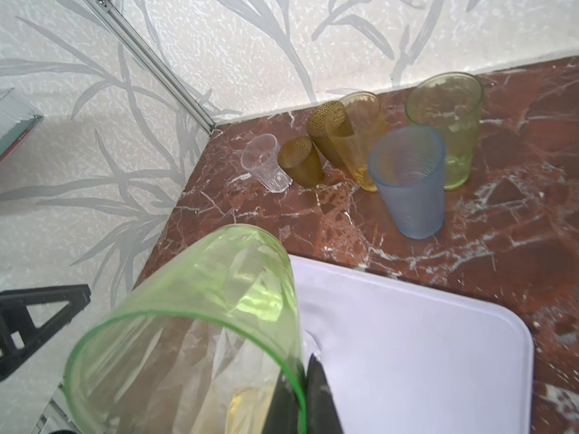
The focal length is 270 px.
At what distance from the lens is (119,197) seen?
28.69 inches

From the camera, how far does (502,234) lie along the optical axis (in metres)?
0.35

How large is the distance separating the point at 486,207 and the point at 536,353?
0.569 feet

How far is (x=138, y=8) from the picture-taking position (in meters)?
0.66

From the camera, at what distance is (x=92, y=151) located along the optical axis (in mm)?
676

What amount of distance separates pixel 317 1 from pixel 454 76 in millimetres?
326

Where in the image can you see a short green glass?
(192, 329)

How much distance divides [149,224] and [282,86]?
0.51 m

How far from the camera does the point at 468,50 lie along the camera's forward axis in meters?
0.49

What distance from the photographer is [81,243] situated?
2.184 ft

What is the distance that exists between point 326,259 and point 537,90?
41.2cm

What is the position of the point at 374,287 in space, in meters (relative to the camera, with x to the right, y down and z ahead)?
(0.123, 0.096, 0.393)

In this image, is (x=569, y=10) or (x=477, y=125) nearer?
(x=477, y=125)

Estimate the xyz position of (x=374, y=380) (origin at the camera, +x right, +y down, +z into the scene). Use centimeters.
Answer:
(10.6, 19.2, 34.1)

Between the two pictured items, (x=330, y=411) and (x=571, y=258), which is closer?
(x=330, y=411)

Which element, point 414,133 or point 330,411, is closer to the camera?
point 330,411

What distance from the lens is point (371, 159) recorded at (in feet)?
1.08

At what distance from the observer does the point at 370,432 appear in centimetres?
31.8
